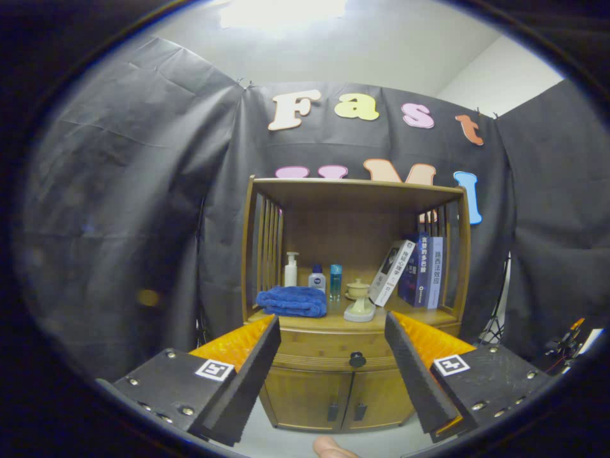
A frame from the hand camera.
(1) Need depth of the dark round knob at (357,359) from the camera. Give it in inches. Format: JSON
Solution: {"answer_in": 15}
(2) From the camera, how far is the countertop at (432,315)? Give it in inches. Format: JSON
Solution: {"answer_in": 17}
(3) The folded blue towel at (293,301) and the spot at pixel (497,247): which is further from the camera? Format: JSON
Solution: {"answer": "spot at pixel (497,247)"}
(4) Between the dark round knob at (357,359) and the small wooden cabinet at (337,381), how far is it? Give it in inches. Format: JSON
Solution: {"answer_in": 4}
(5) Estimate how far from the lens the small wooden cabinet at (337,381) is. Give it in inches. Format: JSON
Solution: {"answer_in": 15}
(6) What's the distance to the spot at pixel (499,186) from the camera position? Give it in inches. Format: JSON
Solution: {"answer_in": 30}
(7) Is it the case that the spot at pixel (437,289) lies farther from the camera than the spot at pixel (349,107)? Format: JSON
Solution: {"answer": false}
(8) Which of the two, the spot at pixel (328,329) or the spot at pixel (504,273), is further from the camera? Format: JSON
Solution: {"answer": "spot at pixel (504,273)"}
